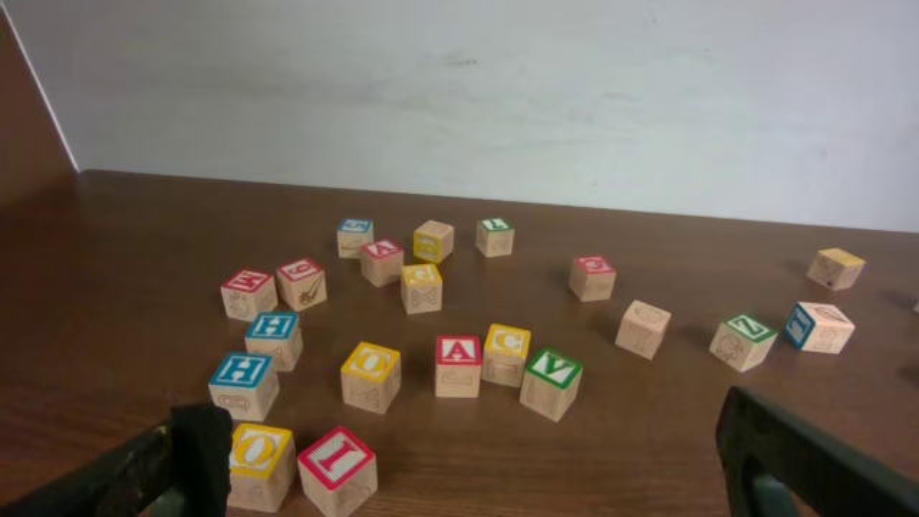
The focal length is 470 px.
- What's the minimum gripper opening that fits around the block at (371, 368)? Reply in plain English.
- The block at (371, 368): about 4.1 centimetres.
